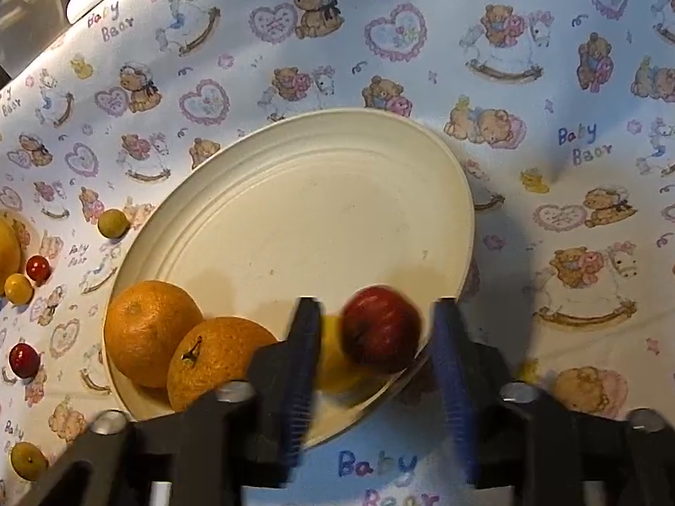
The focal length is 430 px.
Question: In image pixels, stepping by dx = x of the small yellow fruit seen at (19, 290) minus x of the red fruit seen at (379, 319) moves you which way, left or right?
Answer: left

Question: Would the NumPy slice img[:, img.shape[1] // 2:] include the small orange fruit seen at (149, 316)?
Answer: no

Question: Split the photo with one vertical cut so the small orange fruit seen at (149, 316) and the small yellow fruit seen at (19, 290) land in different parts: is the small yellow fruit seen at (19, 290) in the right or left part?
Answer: left

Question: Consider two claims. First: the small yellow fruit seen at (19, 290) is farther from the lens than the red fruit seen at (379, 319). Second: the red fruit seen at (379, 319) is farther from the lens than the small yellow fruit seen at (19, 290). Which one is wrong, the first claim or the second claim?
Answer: the second claim

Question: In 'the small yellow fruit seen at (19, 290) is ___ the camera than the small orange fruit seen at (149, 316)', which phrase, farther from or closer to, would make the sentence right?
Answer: farther from

